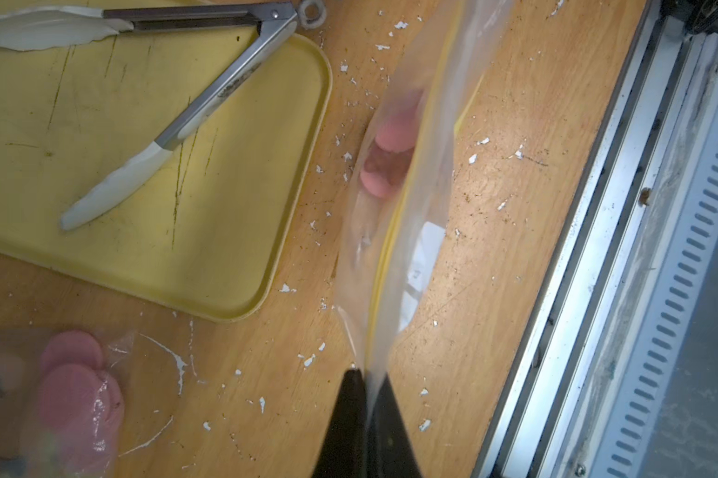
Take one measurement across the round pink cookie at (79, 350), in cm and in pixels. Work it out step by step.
Actual size ≈ 4.5 cm
Edges: (41, 354), (101, 348)
Size in the image = √((101 - 41)² + (354 - 348)²) = 60 px
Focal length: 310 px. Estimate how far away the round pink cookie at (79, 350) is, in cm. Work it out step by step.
Distance = focal length · actual size / size in the image = 310 · 4.5 / 60 = 23.2 cm
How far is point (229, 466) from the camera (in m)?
0.25
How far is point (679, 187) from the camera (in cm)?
28.4
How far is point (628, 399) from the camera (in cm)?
27.7
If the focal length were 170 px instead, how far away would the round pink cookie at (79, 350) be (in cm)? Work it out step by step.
Distance = focal length · actual size / size in the image = 170 · 4.5 / 60 = 12.8 cm
